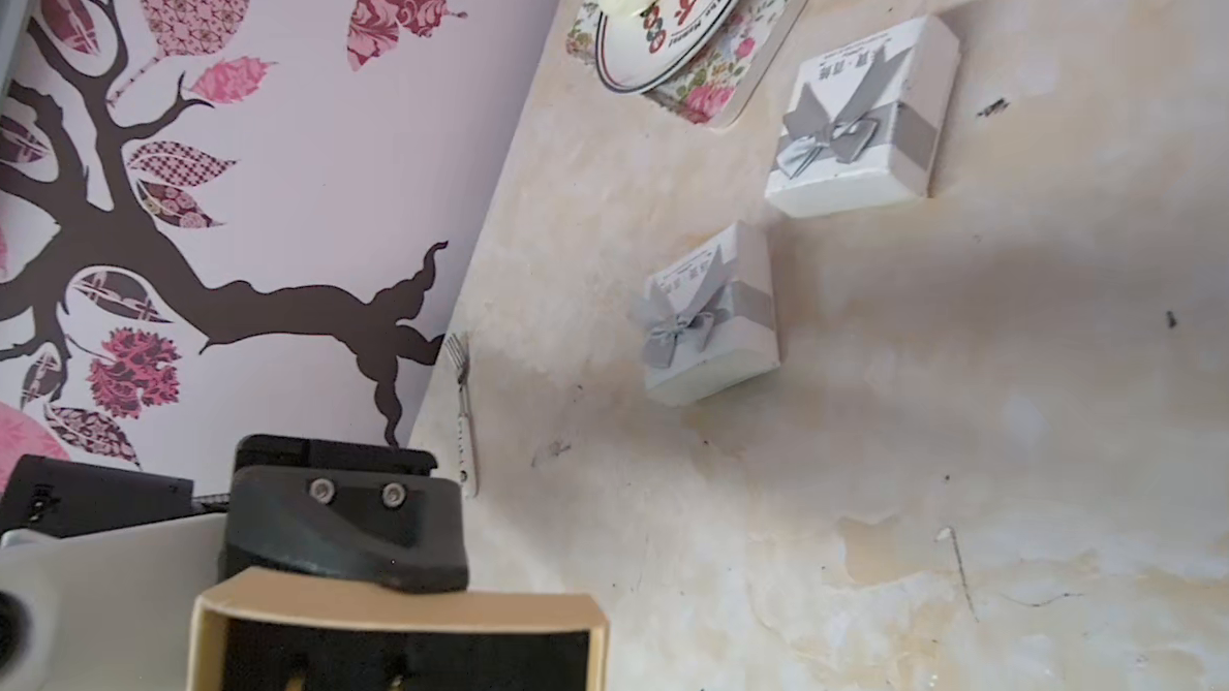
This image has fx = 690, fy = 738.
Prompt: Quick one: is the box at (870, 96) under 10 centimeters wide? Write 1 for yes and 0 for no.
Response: 1

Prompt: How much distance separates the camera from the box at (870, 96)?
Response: around 32.6 centimeters

